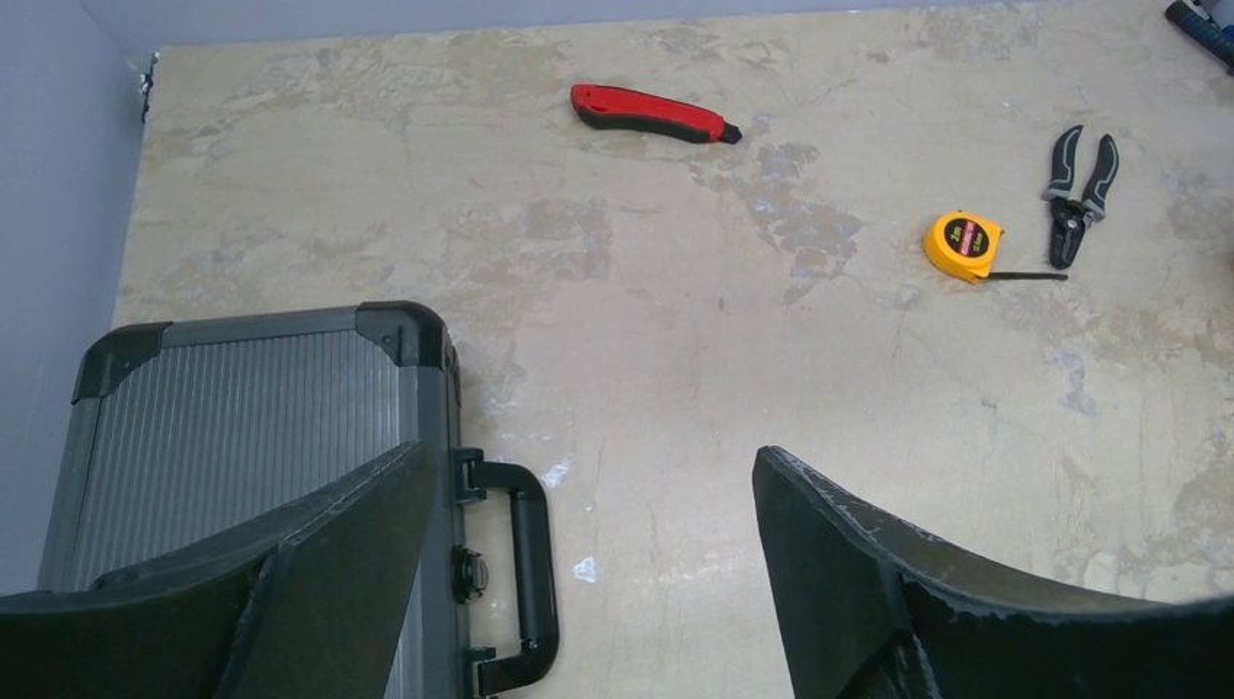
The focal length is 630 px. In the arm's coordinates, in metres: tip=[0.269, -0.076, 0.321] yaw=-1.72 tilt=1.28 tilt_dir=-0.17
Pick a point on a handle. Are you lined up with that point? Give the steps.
Handle: at (528, 670)
Spot straight below the gripper: (588, 580)
Offset right in the picture ~ -0.035 m
Offset up in the picture ~ -0.055 m
Picture right, in the arm's axes = (cos(yaw), sin(yaw)) = (cos(-1.72), sin(-1.72)) = (-0.149, -0.989)
Picture up, in the arm's axes = (-sin(yaw), cos(yaw)) = (0.989, -0.149)
Move = offset right * picture right + offset up * picture up = -0.035 * (-0.149, -0.989) + (-0.055) * (0.989, -0.149) = (-0.049, 0.043) m
Target = tip + move = (0.269, -0.076) + (-0.049, 0.043) = (0.220, -0.033) m
Distance to move = sqrt((-0.049)**2 + 0.043**2) = 0.065 m
Lined up (within 0.02 m)? 0.065 >= 0.02, so no
